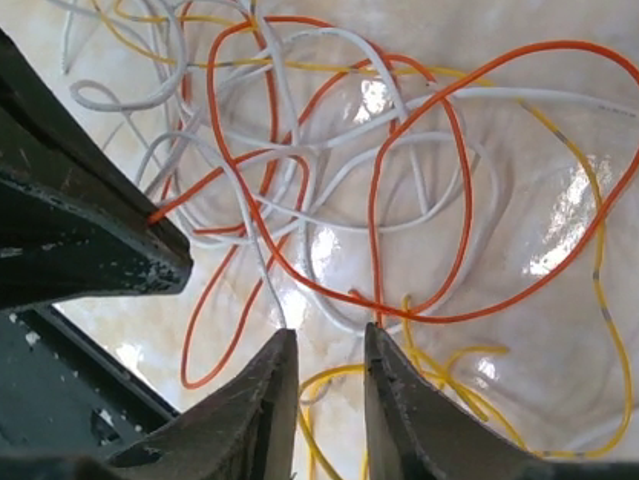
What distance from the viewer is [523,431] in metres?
0.184

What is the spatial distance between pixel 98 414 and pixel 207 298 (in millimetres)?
93

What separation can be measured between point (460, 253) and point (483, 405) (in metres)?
0.050

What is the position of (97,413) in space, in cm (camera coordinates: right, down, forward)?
(-10.7, 8.4, 29.1)

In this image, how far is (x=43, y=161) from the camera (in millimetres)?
132

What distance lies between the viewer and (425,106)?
0.197 meters

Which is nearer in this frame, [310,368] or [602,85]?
[602,85]

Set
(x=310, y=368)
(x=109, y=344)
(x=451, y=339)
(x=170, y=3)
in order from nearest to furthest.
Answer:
(x=451, y=339)
(x=310, y=368)
(x=170, y=3)
(x=109, y=344)

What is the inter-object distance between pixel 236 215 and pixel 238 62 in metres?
0.060

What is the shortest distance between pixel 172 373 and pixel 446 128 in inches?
6.26

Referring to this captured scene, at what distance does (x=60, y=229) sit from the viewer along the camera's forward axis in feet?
0.485

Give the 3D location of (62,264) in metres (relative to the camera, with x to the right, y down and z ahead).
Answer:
(-0.067, 0.006, 0.158)

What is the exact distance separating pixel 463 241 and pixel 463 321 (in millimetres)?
26

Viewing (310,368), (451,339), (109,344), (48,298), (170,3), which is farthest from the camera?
(109,344)

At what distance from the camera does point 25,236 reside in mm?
146

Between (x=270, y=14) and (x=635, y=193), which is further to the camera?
(x=270, y=14)

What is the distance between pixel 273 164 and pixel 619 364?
0.454 feet

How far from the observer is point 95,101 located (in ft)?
0.932

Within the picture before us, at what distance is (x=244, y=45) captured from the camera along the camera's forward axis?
0.238m

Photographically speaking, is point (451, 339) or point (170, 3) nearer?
point (451, 339)

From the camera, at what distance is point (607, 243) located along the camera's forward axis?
17.0 cm

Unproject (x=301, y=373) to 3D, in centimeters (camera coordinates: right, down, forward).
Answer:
(-0.7, 5.1, 22.9)

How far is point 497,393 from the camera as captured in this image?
0.618 ft
